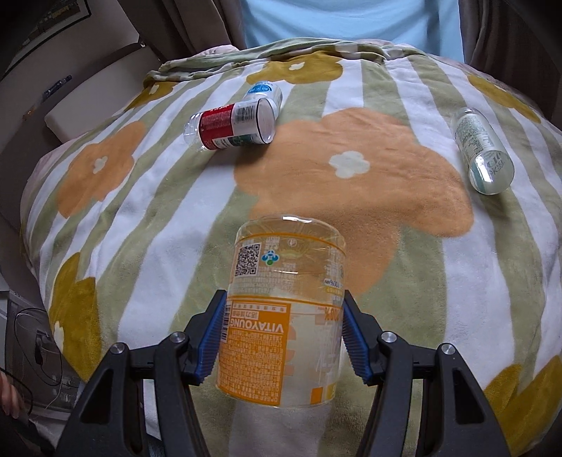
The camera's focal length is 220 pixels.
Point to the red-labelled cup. <234, 125>
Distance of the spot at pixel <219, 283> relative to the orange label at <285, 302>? 10.1 centimeters
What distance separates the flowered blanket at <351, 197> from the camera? 18.7 centimeters
